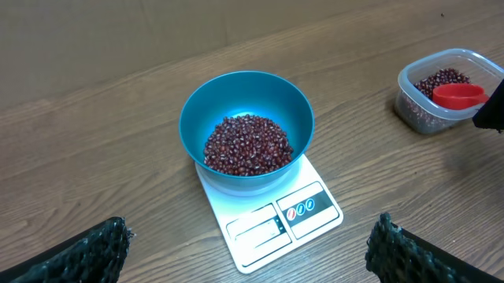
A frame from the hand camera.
How far is the fingertip position from the scale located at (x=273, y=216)? In inches, please.
9.7 inches
Find the distance between the bowl located at (x=244, y=93) and the camera. In inches, please.
15.1 inches
Horizontally speaking, is the bowl located at (x=244, y=93) right of the tool tip?
No
